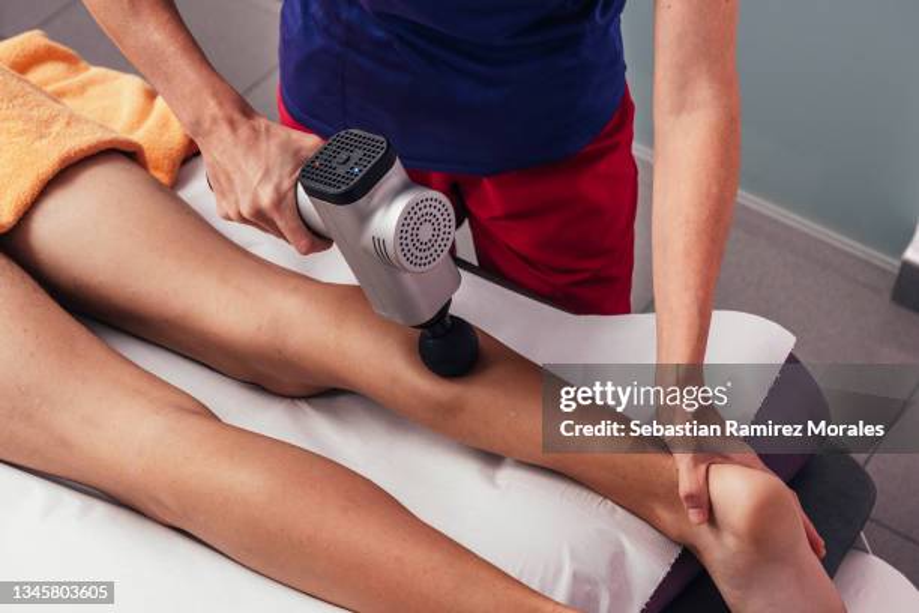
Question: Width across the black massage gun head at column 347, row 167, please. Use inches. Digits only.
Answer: 2.1

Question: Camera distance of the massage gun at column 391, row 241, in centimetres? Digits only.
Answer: 147.9

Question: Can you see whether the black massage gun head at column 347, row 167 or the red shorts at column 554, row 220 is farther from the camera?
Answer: red shorts

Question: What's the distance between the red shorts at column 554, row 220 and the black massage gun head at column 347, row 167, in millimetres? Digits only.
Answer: 372

